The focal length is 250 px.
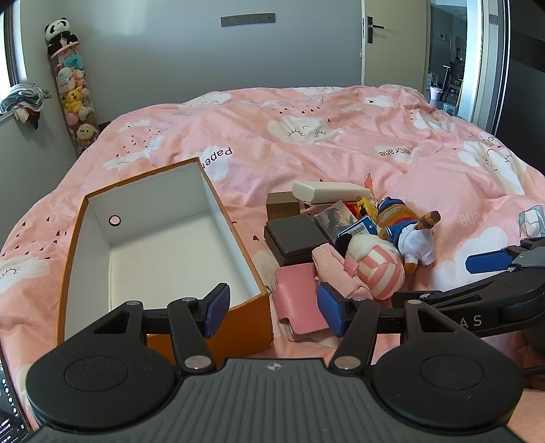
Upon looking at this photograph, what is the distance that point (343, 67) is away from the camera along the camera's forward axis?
1.832 m

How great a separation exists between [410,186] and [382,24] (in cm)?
212.3

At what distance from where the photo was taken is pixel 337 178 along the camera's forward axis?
1.756 feet

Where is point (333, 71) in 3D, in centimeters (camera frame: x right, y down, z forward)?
(52.0, -135.6, 185.3)

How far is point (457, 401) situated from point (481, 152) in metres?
0.570

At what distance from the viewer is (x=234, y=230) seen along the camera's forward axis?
0.282 meters

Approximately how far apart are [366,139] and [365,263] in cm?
52.0

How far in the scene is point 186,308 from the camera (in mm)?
92

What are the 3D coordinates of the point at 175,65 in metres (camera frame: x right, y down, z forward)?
(-0.766, -1.273, 1.594)

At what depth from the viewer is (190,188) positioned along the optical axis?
42.8 centimetres

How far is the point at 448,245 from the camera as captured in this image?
279 millimetres

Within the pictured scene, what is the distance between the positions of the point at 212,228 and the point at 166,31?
192.1 centimetres

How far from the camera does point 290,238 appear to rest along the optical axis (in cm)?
36.6

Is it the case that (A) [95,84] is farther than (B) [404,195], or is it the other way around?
(A) [95,84]

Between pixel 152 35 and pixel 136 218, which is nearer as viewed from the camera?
pixel 136 218

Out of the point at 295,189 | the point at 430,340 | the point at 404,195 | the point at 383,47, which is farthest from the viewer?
the point at 383,47

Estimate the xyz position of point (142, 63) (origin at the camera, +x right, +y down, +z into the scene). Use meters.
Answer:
(-1.028, -1.293, 1.497)

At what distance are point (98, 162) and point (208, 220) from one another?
0.563 meters

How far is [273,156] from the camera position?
0.554 meters

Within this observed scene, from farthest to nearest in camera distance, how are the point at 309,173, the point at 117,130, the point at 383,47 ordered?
the point at 383,47 > the point at 117,130 > the point at 309,173

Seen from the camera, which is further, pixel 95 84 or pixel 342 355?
pixel 95 84

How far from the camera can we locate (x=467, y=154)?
0.380 meters

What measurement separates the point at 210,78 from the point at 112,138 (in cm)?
122.9
